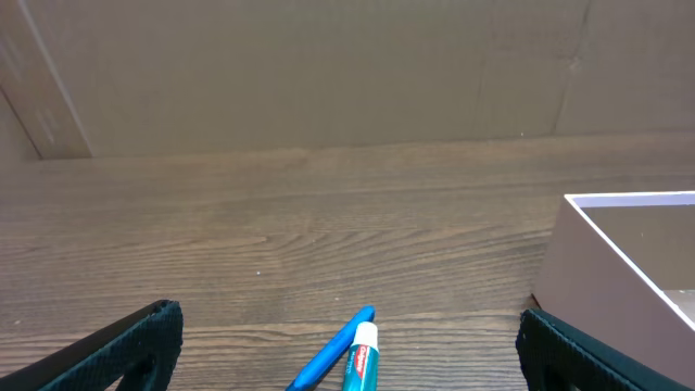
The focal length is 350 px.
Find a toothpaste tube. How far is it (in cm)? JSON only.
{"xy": [363, 353], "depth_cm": 24.4}
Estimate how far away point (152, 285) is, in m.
0.337
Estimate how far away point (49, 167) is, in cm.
57.5
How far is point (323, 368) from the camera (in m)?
0.248
